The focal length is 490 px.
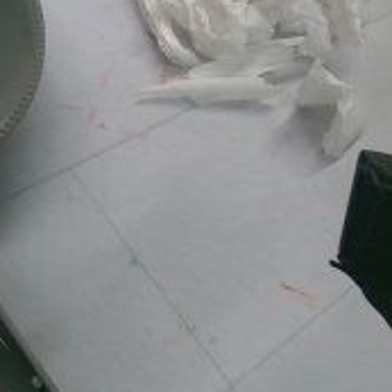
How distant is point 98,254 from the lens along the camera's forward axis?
158mm

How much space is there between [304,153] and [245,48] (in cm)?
4.9

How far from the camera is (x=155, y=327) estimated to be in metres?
0.151

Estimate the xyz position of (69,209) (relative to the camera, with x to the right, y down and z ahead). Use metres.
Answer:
(-0.043, 0.005, 0.164)

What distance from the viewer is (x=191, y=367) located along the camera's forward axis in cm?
14.7

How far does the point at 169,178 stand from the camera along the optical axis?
0.182m

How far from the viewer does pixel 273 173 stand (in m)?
0.195

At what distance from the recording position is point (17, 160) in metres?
0.168

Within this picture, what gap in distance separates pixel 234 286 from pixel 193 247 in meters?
0.019

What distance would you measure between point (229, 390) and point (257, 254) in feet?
0.157

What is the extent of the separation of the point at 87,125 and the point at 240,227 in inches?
2.70

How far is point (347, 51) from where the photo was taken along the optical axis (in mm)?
246

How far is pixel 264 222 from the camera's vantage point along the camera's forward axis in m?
0.182

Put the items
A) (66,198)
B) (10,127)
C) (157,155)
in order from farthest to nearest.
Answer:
(157,155)
(66,198)
(10,127)

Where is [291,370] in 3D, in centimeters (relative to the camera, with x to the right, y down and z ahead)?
(2.9, 5.5, 15.6)

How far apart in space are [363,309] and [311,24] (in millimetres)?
118

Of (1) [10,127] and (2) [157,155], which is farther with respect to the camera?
(2) [157,155]

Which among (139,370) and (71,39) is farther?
(71,39)

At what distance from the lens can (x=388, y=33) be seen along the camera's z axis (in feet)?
0.860

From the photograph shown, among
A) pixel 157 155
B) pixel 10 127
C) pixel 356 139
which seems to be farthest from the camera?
pixel 356 139

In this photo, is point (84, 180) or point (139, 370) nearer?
point (139, 370)

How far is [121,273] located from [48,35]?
11.0cm

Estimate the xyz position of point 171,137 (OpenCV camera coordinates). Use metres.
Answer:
(-0.010, -0.023, 0.192)
